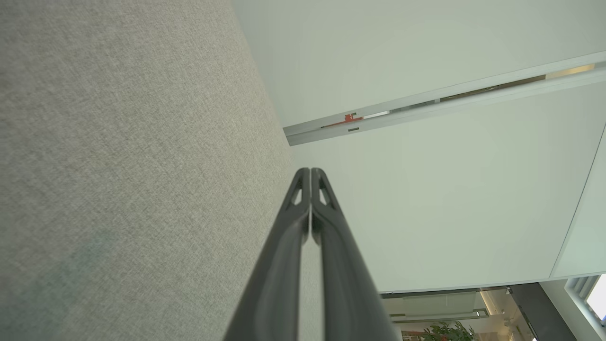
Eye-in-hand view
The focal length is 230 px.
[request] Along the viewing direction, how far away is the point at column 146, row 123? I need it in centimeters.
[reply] 16.4 centimeters
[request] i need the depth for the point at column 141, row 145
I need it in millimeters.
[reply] 158 millimeters
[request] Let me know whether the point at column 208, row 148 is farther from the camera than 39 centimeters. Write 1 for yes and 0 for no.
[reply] 0
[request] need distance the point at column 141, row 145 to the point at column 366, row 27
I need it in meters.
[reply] 0.625 meters
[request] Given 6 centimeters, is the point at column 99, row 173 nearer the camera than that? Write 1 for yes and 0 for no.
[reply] 0
